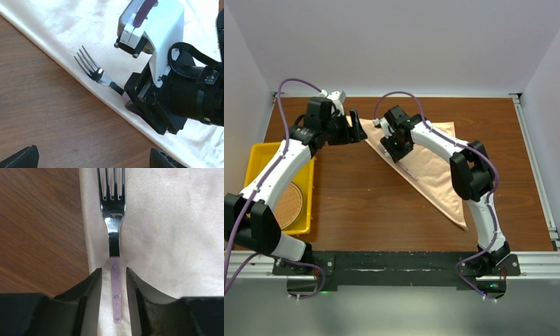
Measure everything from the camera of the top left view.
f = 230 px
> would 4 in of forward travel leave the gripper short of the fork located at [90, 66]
yes
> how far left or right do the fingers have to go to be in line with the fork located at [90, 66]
0.5 in left
